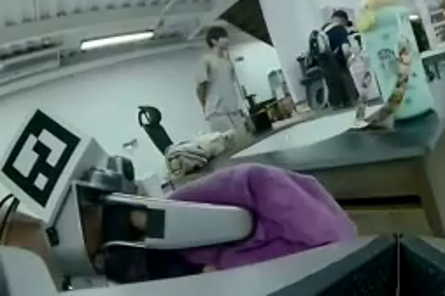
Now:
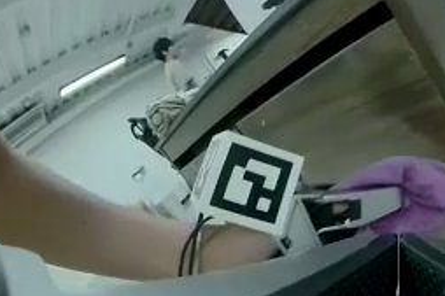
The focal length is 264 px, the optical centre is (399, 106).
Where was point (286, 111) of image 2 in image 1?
hidden
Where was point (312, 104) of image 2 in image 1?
hidden
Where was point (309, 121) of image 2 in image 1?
hidden
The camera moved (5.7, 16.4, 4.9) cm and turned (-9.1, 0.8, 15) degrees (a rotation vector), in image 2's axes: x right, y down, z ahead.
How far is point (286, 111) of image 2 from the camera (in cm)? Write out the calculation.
Same point in image 1: hidden, so can't triangulate
Depth by eye ≈ 39.5 cm
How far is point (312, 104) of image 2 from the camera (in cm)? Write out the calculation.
Same point in image 1: hidden, so can't triangulate
Depth by eye ≈ 37.5 cm
